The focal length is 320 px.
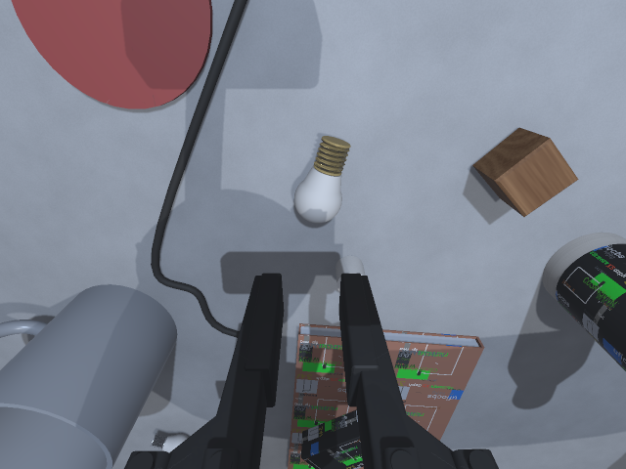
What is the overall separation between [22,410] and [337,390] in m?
0.221

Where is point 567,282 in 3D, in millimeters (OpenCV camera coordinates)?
(161, 31, 203)

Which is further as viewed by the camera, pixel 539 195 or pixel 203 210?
pixel 203 210

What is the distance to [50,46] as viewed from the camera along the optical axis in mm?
161

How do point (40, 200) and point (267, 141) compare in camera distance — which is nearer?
point (267, 141)

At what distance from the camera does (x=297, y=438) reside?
309mm

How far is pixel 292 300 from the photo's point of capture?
0.243 metres

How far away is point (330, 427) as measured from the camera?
0.287 meters

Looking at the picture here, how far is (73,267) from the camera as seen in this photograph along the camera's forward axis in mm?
231

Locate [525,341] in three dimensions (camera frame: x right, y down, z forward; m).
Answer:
(0.171, 0.086, 0.258)

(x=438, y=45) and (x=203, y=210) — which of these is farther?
(x=203, y=210)

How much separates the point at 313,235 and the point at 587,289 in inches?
6.57

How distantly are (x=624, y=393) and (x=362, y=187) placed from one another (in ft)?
1.031

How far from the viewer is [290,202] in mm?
204

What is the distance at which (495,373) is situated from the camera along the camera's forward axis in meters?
0.278

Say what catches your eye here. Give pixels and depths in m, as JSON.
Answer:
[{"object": "bulb", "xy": [323, 183], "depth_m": 0.173}, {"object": "block", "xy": [525, 170], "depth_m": 0.161}, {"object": "coaster", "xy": [122, 46], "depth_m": 0.161}, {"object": "book", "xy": [418, 370], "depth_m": 0.260}, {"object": "mug", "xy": [81, 379], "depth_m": 0.177}, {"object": "box", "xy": [334, 444], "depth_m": 0.273}]

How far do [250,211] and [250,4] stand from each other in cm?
11.0

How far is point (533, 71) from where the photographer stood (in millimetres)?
166
